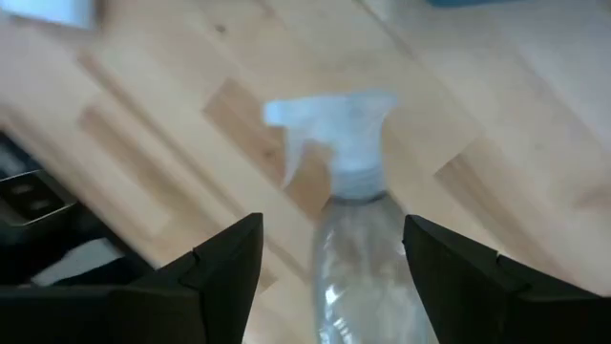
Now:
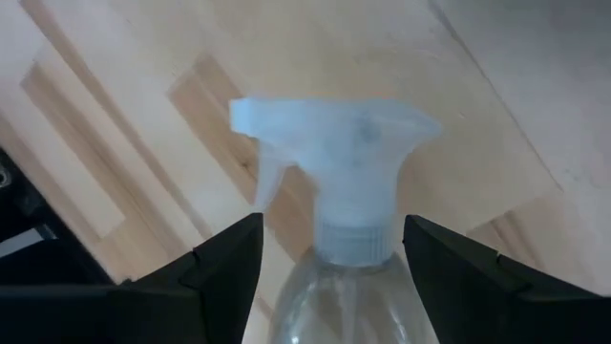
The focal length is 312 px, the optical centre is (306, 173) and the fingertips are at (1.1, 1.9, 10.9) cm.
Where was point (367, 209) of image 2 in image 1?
[365, 158]
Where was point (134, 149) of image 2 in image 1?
[178, 158]
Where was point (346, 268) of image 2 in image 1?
[356, 201]
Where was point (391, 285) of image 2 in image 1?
[388, 209]
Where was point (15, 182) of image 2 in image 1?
[74, 204]
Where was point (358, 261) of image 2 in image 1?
[365, 192]
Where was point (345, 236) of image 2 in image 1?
[354, 177]
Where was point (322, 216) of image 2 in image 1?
[336, 170]
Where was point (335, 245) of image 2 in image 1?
[348, 183]
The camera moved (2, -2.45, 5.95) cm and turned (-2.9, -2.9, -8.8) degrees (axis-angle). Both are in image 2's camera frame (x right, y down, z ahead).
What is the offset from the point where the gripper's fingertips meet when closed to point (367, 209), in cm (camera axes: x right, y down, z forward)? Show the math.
Match in image 1: (365, 158)
Lens distortion: small
With the camera's turn undone = (365, 158) rotated by (2.9, 2.9, 8.8) degrees = (385, 152)
Shift in y = 152 - 209 = -57 px
Pixels from centre = 152 - 173 = -21 px
Depth = (focal length · move down - pixels from centre · move ahead) / shift = (312 · (-2.45) - (-21) · 5.95) / (-57) = (-764.4 - (-124.95)) / (-57) = -639.45 / (-57) = 11.2 cm
Right of the camera = (x - centre x) · depth / focal length = (367 - 306) · 11.2 / 312 = 2.2 cm
Down from the camera = (y - centre y) · depth / focal length = (209 - 173) · 11.2 / 312 = 1.3 cm
Offset = (right, down, depth) - fingertips = (2.2, 1.3, 11.2) - (1.1, 1.9, 10.9) = (1.1, -0.6, 0.3) cm
Between the fingers? yes
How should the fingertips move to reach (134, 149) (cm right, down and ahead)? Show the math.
Match in image 1: (178, 158)
Lens distortion: small
With the camera's turn undone = (178, 158) rotated by (2.9, 2.9, 8.8) degrees = (200, 125)
Shift in x = 200 - 134 = 66 px
Pixels from centre = 200 - 306 = -106 px
Depth = (focal length · move right - pixels from centre · move ahead) / shift = (312 · 2 - (-106) · 5.95) / 66 = (624 - (-630.7)) / 66 = 1254.7 / 66 = 19.0 cm
Right of the camera = (x - centre x) · depth / focal length = (134 - 306) · 19.0 / 312 = -10.5 cm
Down from the camera = (y - centre y) · depth / focal length = (149 - 173) · 19.0 / 312 = -1.5 cm
Offset = (right, down, depth) - fingertips = (-10.5, -1.5, 19.0) - (1.1, 1.9, 10.9) = (-11.6, -3.4, 8.1) cm
Between the fingers? no
